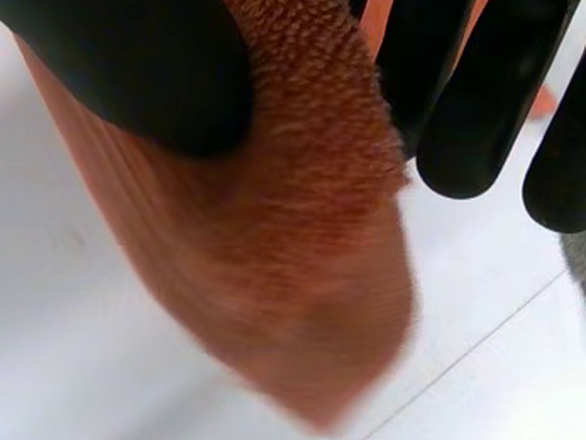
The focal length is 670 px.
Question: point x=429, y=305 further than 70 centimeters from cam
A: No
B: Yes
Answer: A

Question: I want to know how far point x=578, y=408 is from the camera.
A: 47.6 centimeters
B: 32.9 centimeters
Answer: B

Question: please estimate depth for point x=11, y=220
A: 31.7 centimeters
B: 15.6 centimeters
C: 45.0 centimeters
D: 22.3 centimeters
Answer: D

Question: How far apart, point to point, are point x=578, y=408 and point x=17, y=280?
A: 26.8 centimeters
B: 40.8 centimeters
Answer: A

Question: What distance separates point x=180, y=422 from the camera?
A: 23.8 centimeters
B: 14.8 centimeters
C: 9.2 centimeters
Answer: A

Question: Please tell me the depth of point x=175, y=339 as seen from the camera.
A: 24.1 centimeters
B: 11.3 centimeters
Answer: A

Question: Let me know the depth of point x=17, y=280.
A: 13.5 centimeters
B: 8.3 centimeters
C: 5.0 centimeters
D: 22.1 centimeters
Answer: D

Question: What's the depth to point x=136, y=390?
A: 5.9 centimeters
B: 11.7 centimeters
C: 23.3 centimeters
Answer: C

